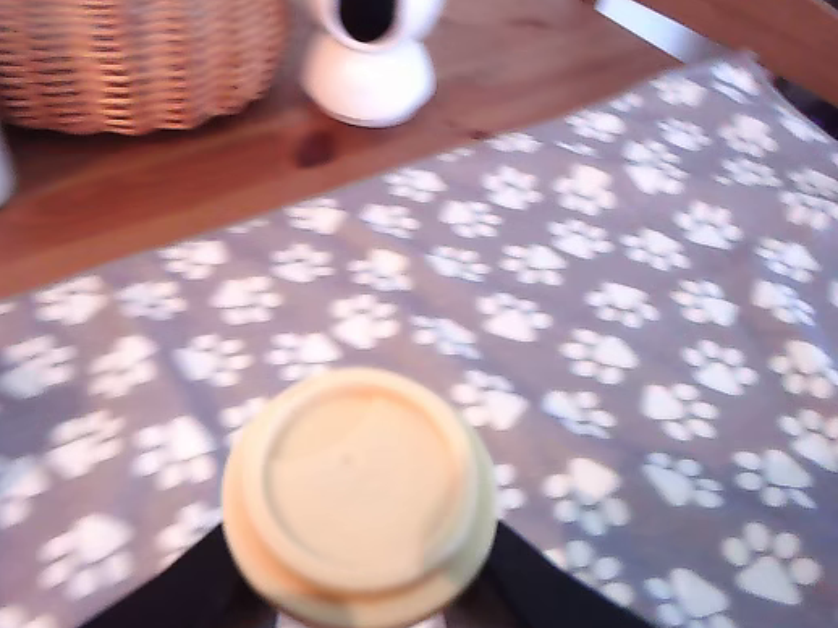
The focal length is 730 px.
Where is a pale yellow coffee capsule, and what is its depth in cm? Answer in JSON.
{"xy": [358, 496], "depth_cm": 8.4}
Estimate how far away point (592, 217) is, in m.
0.404
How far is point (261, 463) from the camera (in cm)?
8.6
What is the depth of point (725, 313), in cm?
35.8
